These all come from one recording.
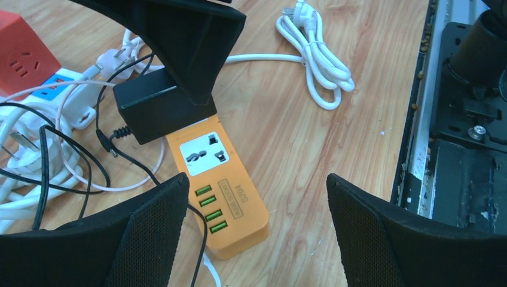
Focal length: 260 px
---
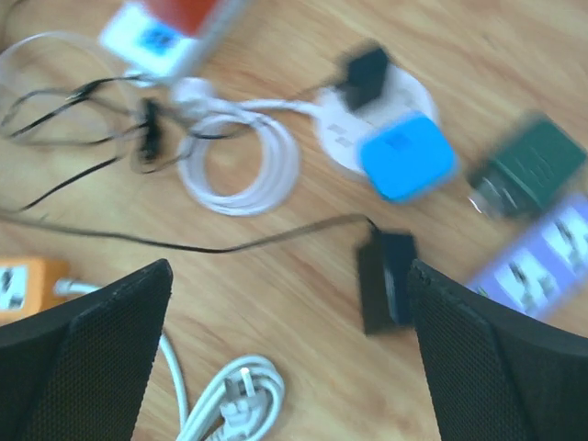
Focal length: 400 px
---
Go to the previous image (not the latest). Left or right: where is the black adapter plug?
left
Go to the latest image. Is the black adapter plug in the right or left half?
right
